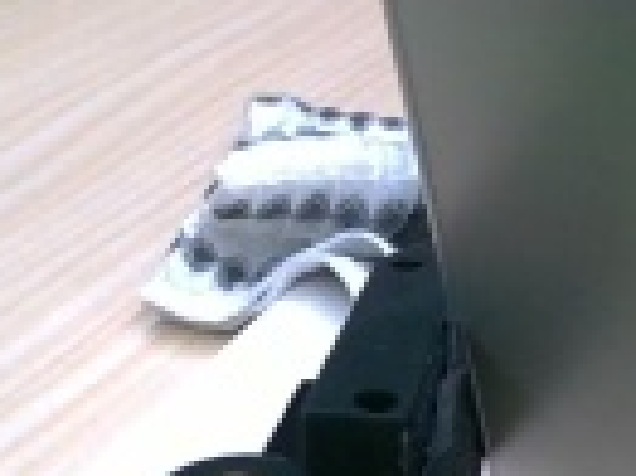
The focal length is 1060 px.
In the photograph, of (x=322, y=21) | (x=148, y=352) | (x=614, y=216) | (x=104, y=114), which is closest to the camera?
(x=614, y=216)

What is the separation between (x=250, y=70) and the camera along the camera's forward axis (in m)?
0.412

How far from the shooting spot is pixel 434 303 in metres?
0.092

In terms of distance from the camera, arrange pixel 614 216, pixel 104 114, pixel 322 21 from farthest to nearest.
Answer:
pixel 322 21, pixel 104 114, pixel 614 216

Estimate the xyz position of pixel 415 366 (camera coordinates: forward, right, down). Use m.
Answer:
(0.082, 0.008, 0.010)

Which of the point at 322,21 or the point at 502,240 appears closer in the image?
the point at 502,240

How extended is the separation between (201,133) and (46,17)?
10.9 cm

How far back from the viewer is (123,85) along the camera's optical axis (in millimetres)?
406

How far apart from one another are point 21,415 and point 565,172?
0.236 meters

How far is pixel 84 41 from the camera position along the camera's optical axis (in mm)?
433

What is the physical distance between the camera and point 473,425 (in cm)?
9.5

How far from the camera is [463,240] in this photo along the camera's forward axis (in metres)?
0.077

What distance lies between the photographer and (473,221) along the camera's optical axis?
0.246ft

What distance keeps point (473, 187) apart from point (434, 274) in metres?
0.027

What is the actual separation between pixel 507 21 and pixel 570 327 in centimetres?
2.8

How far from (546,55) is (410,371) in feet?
0.102

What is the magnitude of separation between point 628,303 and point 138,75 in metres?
0.355

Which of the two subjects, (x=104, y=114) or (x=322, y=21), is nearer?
(x=104, y=114)

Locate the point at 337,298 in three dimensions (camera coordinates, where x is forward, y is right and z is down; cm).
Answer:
(29.5, 0.6, 1.7)

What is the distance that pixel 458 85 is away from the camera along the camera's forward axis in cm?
6.5

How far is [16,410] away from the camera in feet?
0.925

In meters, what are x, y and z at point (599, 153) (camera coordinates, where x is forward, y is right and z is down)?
(0.063, 0.017, -0.005)
